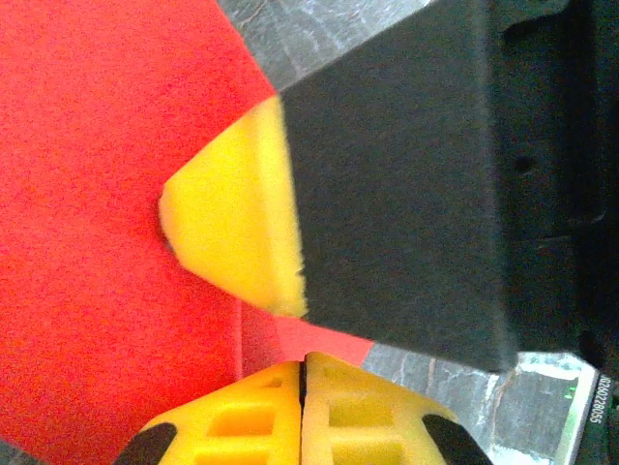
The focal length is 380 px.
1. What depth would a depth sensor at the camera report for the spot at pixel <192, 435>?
0.060 m
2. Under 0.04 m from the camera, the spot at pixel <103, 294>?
No
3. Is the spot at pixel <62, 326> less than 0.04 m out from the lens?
No
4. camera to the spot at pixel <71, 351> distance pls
0.072 m
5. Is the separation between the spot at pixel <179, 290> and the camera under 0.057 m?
No
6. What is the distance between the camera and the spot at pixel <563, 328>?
0.061 m
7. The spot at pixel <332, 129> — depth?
0.055 m
